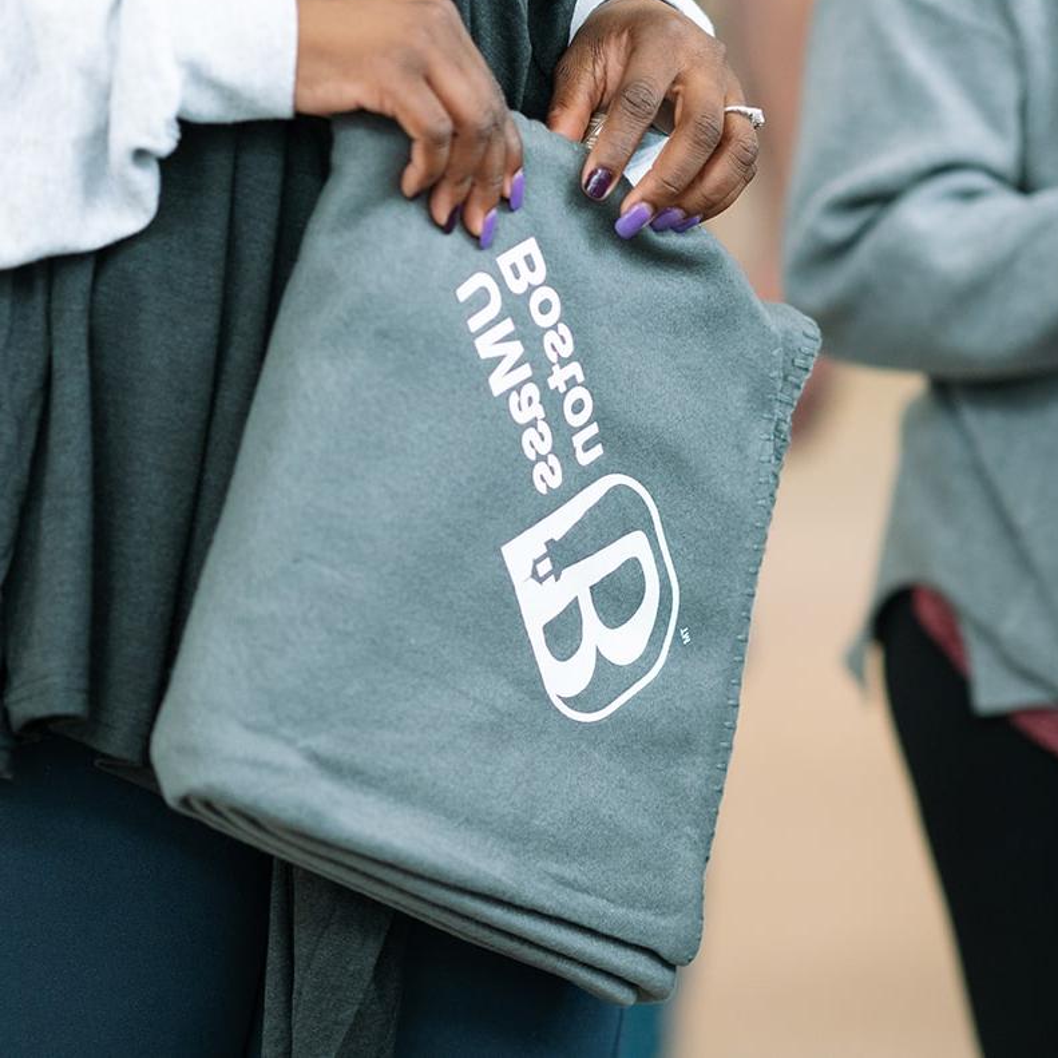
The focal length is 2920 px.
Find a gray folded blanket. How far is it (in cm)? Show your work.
Location: (494, 571)
Edges: (460, 932), (534, 123)
Apparent size = √((534 − 460)² + (932 − 123)²) = 812 px
Actual size ≈ 38.0 cm
Depth = focal length × actual size ÷ apparent size = 2920 × 38.0 ÷ 812 = 136.7 cm
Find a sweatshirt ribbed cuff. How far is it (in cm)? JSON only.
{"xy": [233, 44], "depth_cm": 129.8}
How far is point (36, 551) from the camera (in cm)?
135.0
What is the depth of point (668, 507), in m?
1.47
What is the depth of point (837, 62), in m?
2.00
